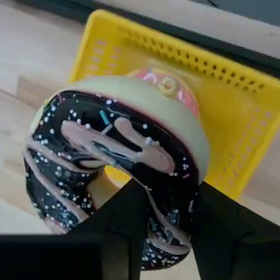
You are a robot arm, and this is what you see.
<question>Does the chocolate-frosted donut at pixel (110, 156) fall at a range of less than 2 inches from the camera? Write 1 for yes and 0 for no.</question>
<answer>0</answer>
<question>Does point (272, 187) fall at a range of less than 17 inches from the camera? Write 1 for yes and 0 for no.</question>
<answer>1</answer>
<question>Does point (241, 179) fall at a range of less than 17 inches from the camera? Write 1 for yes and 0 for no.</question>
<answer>1</answer>
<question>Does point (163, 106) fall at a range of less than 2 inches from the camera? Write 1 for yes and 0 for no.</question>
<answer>0</answer>
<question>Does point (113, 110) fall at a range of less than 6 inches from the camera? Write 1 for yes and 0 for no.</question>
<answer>1</answer>
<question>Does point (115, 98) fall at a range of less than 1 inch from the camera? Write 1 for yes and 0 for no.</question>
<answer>0</answer>
